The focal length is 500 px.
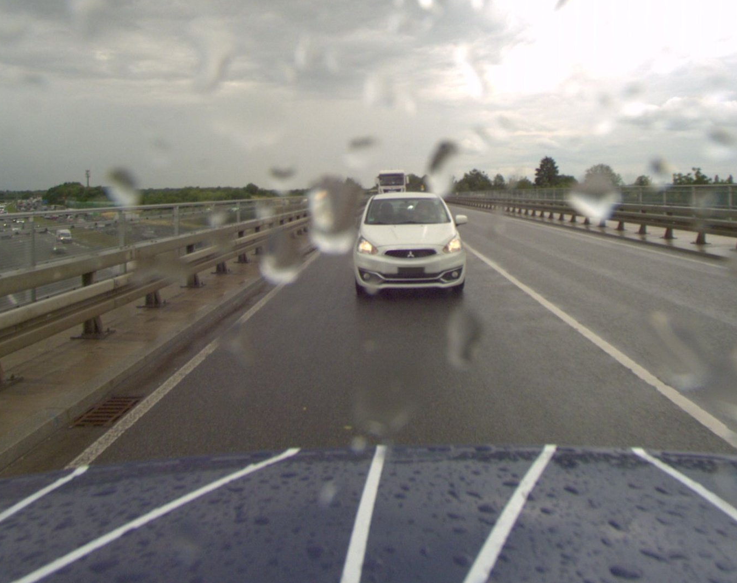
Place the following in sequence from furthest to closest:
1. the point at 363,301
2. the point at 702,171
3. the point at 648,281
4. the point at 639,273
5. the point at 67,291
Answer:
1. the point at 702,171
2. the point at 639,273
3. the point at 648,281
4. the point at 363,301
5. the point at 67,291

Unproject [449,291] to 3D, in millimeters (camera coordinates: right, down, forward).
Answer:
(1258, -18, 7744)

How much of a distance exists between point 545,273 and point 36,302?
7776 mm

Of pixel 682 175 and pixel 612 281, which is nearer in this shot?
pixel 612 281

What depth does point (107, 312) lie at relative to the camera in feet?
17.0

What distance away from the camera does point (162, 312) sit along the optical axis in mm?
6917

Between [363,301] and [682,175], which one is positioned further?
[682,175]

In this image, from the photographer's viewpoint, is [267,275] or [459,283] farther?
[267,275]

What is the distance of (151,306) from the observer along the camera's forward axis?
6575 millimetres

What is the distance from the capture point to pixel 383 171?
43461mm

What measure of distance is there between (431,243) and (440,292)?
0.91 meters

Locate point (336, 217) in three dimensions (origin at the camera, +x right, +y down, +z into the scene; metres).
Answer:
(-1.69, -4.11, 27.58)

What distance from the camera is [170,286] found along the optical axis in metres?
6.57

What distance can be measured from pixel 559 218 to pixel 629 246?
10.3m

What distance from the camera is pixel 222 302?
7589mm

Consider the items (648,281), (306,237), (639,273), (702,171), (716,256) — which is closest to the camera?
(648,281)

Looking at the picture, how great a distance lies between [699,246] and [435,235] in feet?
24.0

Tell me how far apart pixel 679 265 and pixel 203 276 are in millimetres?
8763

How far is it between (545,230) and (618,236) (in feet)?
10.9

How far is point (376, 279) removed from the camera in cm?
686

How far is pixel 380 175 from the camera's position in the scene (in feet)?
142

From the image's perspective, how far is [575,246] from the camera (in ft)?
42.5

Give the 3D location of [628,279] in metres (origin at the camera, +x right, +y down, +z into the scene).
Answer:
(4.48, -0.22, 8.54)
